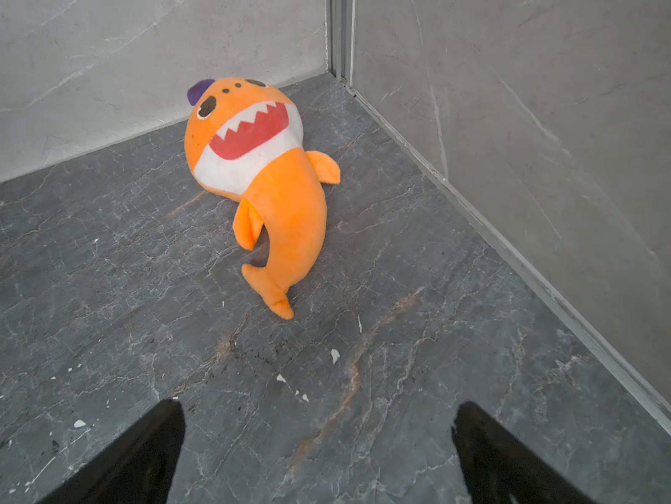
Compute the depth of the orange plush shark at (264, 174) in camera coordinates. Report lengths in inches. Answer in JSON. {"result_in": 9.8}
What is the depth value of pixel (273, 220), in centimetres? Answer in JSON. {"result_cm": 25.4}
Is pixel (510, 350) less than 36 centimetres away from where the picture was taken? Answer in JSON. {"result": true}
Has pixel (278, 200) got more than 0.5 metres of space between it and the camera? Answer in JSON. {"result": false}
